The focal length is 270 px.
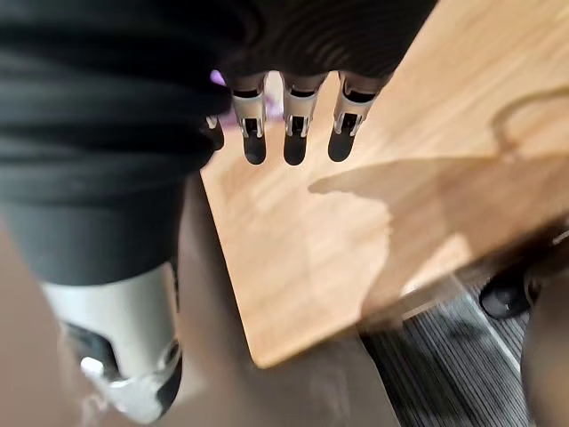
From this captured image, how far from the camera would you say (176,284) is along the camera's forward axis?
76 mm

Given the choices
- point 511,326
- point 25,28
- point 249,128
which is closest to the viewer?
point 25,28

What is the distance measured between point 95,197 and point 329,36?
2.36 inches

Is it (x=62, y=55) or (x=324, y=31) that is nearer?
(x=62, y=55)

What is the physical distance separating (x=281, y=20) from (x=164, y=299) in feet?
0.226

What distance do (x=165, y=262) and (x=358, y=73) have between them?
7.5 cm

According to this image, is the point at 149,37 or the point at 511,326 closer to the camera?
the point at 149,37

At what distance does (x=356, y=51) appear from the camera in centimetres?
6.8

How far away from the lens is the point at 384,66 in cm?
7.6

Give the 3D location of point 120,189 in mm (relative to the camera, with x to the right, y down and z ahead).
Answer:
(-29, -7, 50)

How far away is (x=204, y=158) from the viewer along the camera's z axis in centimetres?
5.9

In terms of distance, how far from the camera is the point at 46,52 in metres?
0.038

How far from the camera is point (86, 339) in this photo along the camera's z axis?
6.2 centimetres

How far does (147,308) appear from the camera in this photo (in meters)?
0.064

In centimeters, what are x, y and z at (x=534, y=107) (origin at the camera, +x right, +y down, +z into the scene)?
(16.0, -7.3, 16.4)

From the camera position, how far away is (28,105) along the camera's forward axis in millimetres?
41

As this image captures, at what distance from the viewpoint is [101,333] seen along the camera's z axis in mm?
62

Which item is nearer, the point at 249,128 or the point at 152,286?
the point at 152,286

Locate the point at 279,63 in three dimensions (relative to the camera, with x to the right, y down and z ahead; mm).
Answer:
(1, -40, 67)

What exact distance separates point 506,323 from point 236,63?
0.668 m

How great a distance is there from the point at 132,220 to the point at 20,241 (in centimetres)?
2.2

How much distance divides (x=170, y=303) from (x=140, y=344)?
11 millimetres

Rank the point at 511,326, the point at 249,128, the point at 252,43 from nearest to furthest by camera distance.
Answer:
the point at 252,43 → the point at 249,128 → the point at 511,326
